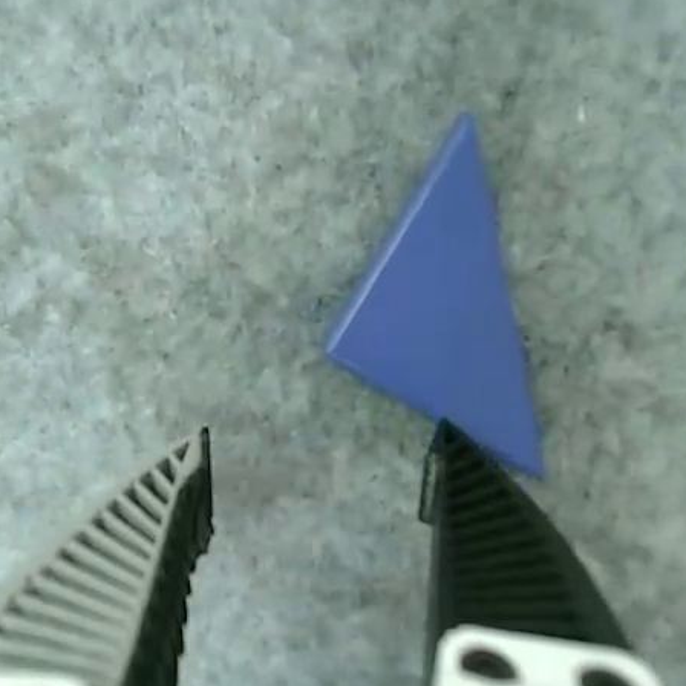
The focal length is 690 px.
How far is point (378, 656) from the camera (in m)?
0.139
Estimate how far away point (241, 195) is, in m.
0.126
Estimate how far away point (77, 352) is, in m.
0.127
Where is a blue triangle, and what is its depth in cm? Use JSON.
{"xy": [426, 329], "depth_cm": 12.3}
